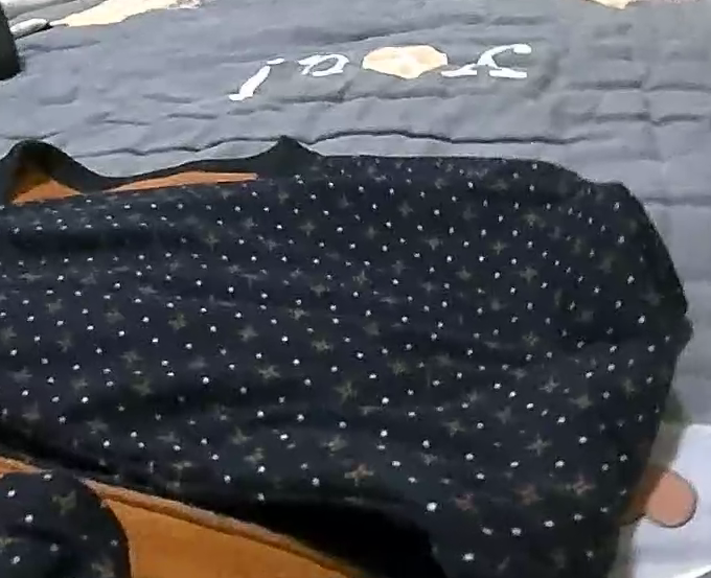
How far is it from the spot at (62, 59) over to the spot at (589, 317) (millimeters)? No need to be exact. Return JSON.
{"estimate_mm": 640}

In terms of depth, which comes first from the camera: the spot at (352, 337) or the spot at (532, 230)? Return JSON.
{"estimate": "spot at (352, 337)"}

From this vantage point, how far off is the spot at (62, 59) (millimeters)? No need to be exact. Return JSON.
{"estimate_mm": 695}

